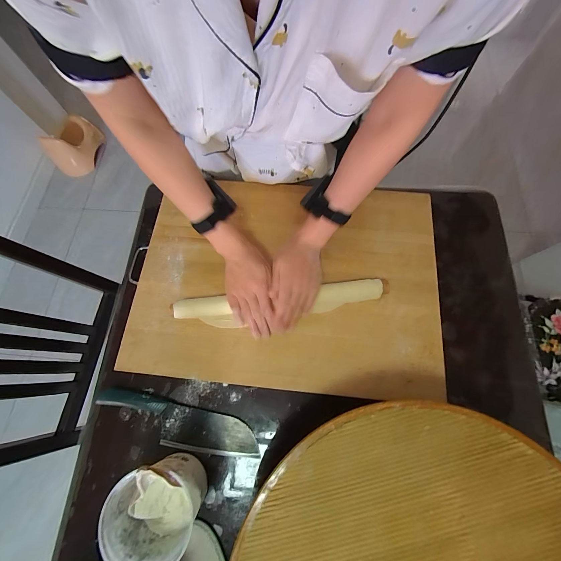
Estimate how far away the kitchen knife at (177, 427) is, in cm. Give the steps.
Edges: (95, 402), (258, 449)
Real span across the view ≈ 28.8 cm
Span in pixels = sqrt((258 - 95)^2 + (449 - 402)^2) = 170 px
Focal length ≈ 260 px
Depth = focal length * real span / span in pixels = 260 * 28.8 / 170 = 44.0 cm
